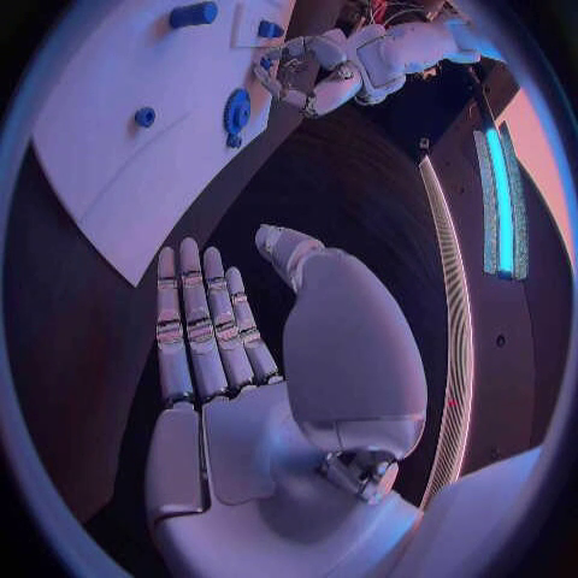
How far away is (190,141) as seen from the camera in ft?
0.48

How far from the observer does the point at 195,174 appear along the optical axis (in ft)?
0.62

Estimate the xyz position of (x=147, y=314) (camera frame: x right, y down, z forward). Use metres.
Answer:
(-0.227, 0.036, 0.207)

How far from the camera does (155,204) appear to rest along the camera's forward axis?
0.468ft

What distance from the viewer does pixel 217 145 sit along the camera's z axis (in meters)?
0.20

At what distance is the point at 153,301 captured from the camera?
0.700ft

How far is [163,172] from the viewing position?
0.431 feet

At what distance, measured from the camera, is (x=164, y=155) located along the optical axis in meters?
0.12

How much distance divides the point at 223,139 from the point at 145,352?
0.33m

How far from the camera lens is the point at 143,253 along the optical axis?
0.15 meters

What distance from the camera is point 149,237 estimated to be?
0.15 meters

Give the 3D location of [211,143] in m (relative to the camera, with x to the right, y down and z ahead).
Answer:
(-0.108, -0.168, 0.186)

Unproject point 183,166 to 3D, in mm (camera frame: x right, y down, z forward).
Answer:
(-129, -123, 159)

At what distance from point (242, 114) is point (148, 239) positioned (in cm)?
19.7
